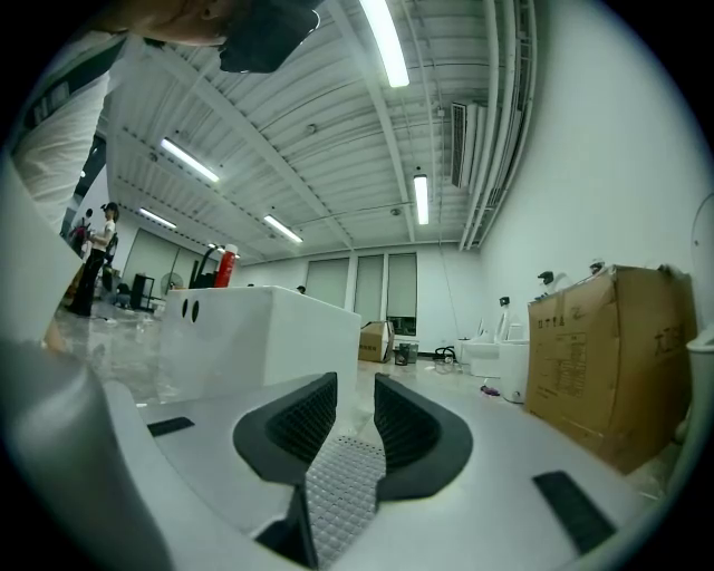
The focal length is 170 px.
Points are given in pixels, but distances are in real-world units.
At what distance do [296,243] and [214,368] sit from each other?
4.780 metres

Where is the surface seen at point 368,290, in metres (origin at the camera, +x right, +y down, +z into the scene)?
(0.283, 0.139, 4.673)

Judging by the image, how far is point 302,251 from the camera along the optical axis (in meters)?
5.132

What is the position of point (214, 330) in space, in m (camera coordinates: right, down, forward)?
(-0.498, 0.157, 0.469)

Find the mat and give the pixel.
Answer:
(339,490)

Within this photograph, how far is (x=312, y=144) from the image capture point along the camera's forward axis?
2.050m

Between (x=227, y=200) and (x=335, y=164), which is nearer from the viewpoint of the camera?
(x=335, y=164)

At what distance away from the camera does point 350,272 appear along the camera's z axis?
4920 mm

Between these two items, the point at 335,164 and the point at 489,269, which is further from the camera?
the point at 489,269

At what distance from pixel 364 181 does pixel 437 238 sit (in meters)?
2.524

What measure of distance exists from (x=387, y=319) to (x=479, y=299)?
7.570ft

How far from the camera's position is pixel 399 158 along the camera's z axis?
2070 millimetres

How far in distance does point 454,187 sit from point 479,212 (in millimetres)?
718

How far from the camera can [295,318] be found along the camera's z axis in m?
0.488

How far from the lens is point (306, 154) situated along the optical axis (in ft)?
7.252

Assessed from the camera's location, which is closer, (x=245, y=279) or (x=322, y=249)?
(x=322, y=249)

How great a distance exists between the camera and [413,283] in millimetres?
4249

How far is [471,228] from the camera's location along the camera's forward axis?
335.2 cm

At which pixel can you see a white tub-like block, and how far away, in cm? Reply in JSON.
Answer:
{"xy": [258, 335], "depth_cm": 40.5}
